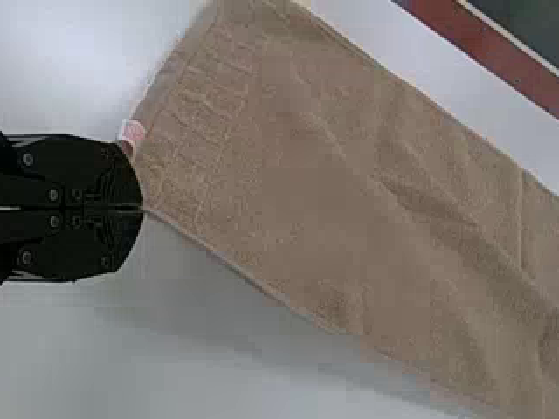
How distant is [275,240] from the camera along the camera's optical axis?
0.29 metres

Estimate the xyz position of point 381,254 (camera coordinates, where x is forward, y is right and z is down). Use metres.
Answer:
(0.329, 0.088, 0.038)

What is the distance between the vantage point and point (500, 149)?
18.72 inches

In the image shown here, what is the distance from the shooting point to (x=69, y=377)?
0.665ft

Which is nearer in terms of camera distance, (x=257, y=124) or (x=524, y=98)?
(x=257, y=124)

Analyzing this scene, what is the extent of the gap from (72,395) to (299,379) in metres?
0.14

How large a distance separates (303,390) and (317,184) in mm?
162

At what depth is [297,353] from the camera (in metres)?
0.26

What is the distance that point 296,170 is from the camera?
0.33 meters

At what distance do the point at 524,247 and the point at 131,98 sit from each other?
42.2 centimetres

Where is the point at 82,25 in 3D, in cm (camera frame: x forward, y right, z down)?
(29.7, -15.8, -14.9)

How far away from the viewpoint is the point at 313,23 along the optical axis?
0.42 meters

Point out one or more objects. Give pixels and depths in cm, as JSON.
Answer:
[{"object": "brown towel", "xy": [318, 184], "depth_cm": 32.8}]

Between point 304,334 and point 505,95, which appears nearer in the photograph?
point 304,334

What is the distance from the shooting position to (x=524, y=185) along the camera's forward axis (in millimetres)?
464

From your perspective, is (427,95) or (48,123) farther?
(427,95)

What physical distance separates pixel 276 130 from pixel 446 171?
0.20 m

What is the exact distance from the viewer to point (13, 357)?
19.6cm
